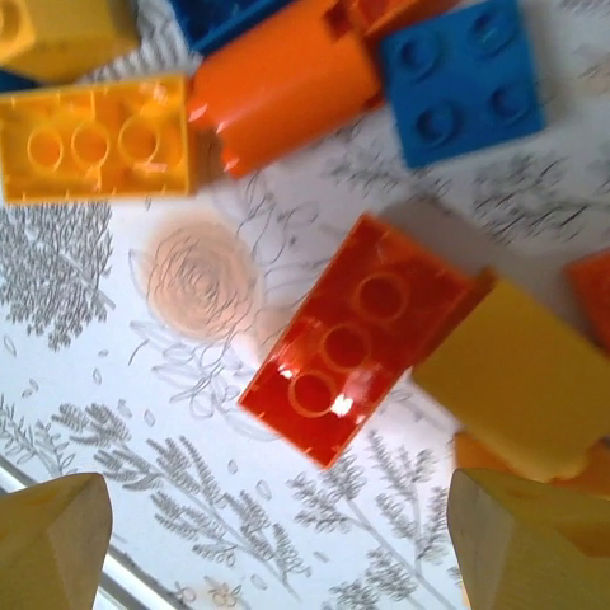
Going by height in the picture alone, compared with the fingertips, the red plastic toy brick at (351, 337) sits higher.
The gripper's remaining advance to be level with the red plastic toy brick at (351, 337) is 0.043 metres.
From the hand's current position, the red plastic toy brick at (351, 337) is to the right.
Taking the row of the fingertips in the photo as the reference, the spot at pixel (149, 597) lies below it.
